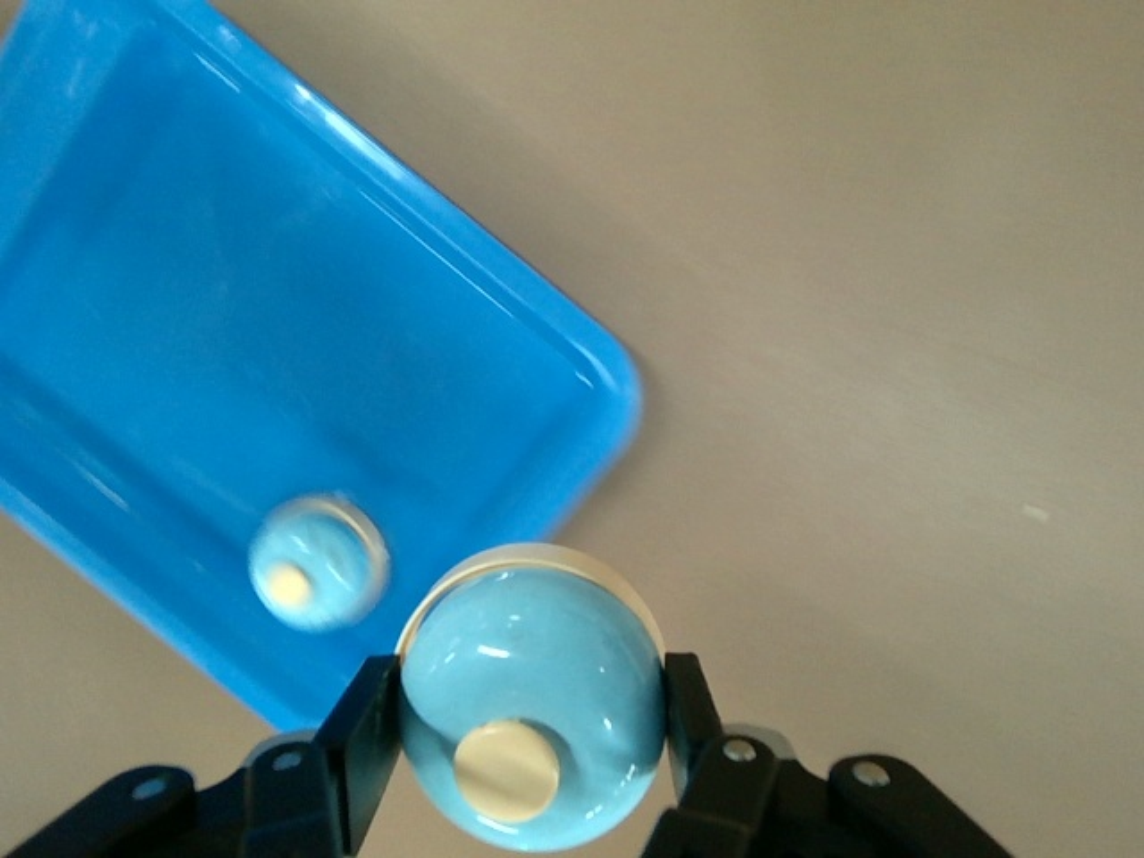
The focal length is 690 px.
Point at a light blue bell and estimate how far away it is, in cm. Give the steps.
Location: (538, 671)
Endpoints: (398, 702), (663, 694)
Size in pixels = sqrt((663 - 398)^2 + (702 - 694)^2) = 265 px
Real size: about 5.4 cm
Distance from the camera = focal length * real size / size in pixels = 690 * 5.4 / 265 = 14.1 cm
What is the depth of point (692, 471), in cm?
33.9
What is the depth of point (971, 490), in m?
0.327
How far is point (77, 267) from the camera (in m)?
0.353
